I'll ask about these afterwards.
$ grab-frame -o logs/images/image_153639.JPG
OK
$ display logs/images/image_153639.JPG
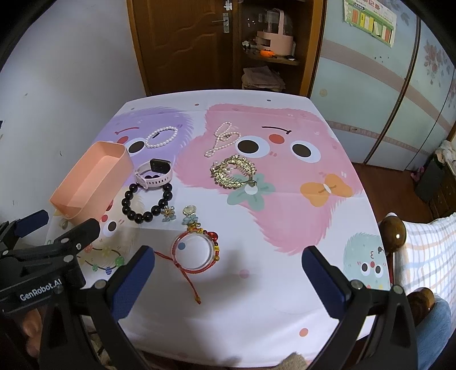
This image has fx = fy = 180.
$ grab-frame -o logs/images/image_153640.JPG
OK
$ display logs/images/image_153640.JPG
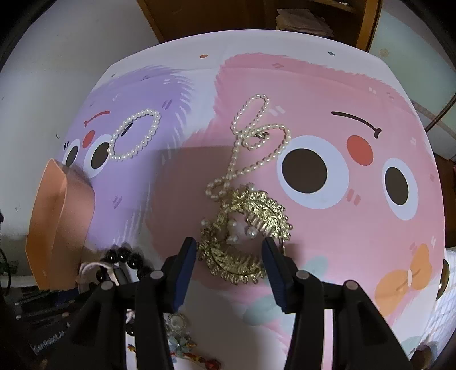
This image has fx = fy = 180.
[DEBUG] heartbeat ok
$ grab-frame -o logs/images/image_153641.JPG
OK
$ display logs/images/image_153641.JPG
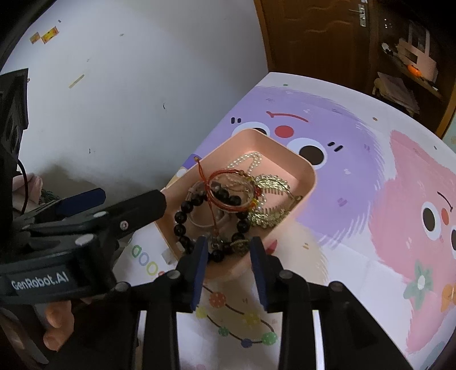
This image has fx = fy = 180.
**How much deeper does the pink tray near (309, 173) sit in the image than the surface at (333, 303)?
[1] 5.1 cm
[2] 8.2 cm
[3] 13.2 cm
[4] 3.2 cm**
[3] 13.2 cm

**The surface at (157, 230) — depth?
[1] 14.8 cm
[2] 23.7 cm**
[2] 23.7 cm

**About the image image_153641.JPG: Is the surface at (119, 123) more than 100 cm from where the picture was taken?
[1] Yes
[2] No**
[2] No

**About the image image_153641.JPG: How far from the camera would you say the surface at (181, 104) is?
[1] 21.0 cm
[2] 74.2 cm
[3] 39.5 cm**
[2] 74.2 cm

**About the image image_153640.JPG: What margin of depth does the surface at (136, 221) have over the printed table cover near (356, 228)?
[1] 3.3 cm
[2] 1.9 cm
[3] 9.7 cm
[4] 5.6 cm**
[1] 3.3 cm

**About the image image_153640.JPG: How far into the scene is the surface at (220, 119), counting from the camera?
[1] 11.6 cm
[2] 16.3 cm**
[2] 16.3 cm

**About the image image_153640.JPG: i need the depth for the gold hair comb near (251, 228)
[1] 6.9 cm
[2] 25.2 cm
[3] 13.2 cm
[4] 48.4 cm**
[3] 13.2 cm

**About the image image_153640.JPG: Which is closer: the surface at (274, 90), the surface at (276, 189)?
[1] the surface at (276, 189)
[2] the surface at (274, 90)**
[1] the surface at (276, 189)

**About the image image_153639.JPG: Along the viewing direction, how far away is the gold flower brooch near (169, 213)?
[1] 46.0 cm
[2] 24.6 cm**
[2] 24.6 cm

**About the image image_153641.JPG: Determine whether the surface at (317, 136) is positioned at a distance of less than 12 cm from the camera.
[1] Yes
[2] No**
[2] No

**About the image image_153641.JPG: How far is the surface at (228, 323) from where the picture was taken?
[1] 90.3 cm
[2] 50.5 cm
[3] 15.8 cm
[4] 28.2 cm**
[3] 15.8 cm

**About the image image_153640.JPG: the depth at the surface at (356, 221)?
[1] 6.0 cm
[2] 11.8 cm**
[2] 11.8 cm

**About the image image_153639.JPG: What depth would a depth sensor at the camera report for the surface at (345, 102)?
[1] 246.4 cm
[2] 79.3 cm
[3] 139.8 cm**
[2] 79.3 cm

